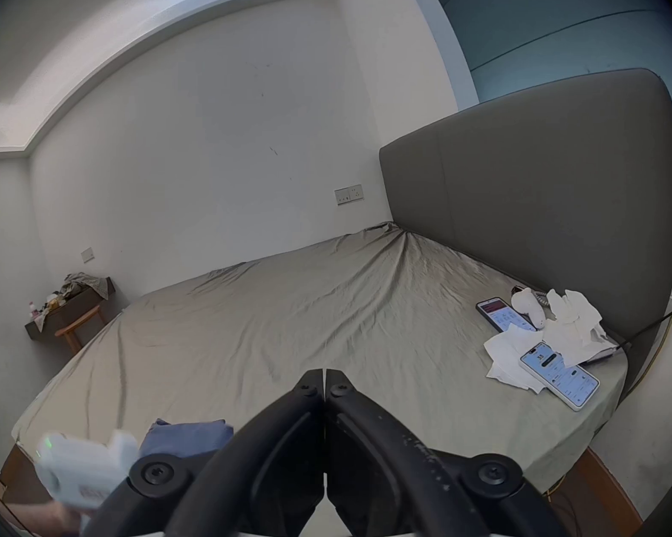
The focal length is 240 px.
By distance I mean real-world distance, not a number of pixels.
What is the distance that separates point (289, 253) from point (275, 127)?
0.82 metres

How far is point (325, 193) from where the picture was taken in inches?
59.37

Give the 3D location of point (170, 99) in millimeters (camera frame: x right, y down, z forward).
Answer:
(-1132, -1172, 1126)

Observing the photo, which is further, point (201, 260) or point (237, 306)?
point (201, 260)

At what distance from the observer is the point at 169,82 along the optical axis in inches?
42.47

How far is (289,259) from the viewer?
1.38m

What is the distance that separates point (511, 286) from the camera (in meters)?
0.56

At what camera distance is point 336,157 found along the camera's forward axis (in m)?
1.44

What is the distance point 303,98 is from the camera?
129.2 centimetres

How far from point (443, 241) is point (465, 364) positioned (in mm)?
671

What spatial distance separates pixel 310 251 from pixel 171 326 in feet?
2.86

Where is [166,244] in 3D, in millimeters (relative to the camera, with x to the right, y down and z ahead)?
(-1204, -169, 1444)

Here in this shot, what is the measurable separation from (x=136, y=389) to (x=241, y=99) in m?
1.63

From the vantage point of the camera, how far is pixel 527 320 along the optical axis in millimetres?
430

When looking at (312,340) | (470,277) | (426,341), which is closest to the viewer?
(426,341)

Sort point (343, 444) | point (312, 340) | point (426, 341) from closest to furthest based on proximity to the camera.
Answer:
point (343, 444) < point (426, 341) < point (312, 340)

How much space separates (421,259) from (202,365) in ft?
2.79

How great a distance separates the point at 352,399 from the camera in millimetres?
80

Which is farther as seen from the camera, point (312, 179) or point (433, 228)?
point (312, 179)

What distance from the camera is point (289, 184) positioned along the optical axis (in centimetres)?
146.0

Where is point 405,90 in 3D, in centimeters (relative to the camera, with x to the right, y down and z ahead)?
(33.4, -84.4, 91.4)

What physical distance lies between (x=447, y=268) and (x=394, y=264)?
216 mm
